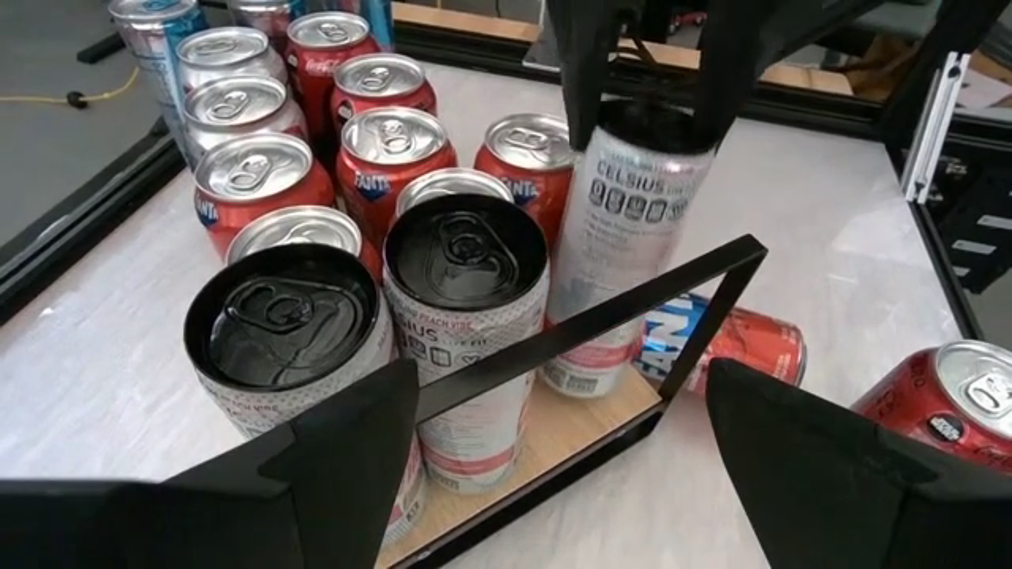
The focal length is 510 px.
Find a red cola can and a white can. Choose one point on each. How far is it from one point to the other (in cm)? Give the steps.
Red cola can: at (396, 143), depth ~ 25.9 cm
White can: at (638, 180), depth ~ 19.1 cm
Gap across the image ~ 11.1 cm
Depth gap = 25.9 - 19.1 = 6.8 cm
Total distance = sqrt(gap across the image**2 + depth gap**2) = sqrt(11.1**2 + 6.8**2) = 13.0 cm
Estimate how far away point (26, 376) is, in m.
0.345
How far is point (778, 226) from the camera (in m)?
0.493
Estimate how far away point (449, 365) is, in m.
0.169
